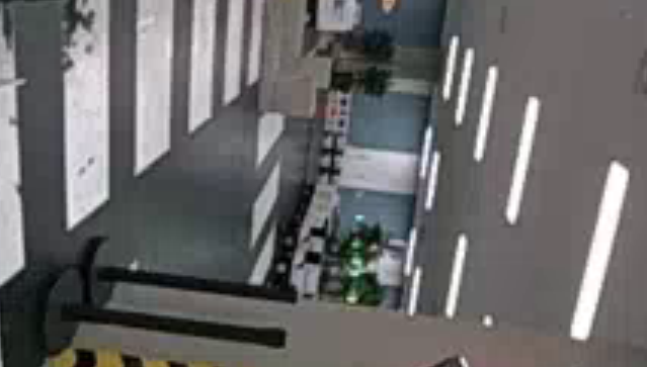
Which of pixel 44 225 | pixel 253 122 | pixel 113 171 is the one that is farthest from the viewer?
pixel 253 122

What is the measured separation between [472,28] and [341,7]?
265.1 cm

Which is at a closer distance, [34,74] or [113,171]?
[34,74]

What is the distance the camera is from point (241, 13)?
17.023ft

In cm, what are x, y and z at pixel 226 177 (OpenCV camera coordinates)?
(-80.7, -5.0, 545.1)

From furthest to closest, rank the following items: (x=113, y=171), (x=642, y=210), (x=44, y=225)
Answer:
1. (x=642, y=210)
2. (x=113, y=171)
3. (x=44, y=225)

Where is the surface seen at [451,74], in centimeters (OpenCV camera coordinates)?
(240.6, -207.3, 1256.5)

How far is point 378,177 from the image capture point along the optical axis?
14839mm

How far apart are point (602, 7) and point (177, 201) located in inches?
130.27

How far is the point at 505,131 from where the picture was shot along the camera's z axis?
7.385 meters

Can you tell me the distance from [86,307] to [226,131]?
2.896 m

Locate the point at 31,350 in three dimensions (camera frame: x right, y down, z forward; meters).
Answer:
(-1.052, 0.604, 2.334)

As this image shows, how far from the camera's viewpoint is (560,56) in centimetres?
565.8

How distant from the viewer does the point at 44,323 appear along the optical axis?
7.770 ft

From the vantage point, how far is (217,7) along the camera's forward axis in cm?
442.5

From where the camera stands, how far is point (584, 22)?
16.950ft

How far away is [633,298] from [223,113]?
307.4 cm

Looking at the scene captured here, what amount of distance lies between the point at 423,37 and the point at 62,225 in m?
12.526

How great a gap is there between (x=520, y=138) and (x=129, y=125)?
4.672 meters

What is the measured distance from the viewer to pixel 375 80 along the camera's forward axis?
1423.3 cm

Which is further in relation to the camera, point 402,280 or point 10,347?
point 402,280

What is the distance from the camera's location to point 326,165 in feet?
48.440
